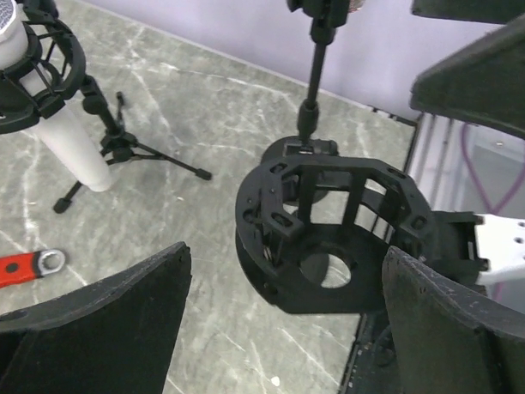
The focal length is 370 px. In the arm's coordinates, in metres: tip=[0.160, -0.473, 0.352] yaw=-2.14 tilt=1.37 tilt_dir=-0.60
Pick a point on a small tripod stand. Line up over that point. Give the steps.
Small tripod stand: pixel (119, 142)
Going straight down, the gripper lands at: (278, 280)
Error right in the picture ≈ -0.189 m
Error up in the picture ≈ 0.227 m
Picture right, in the arm's axes = (cos(yaw), sin(yaw)) = (cos(-2.14), sin(-2.14)) = (-0.539, -0.842)
Picture up, in the arm's axes = (-sin(yaw), cos(yaw)) = (0.842, -0.539)
Move = error right × picture right + error up × picture up = -0.189 × (-0.539, -0.842) + 0.227 × (0.842, -0.539) = (0.293, 0.037) m
Target = tip + move = (0.160, -0.473) + (0.293, 0.037) = (0.453, -0.436) m
Distance to move = √(0.293² + 0.037²) = 0.295 m
Lined up to begin with (within 0.02 m)? 0.295 ≥ 0.02, so no
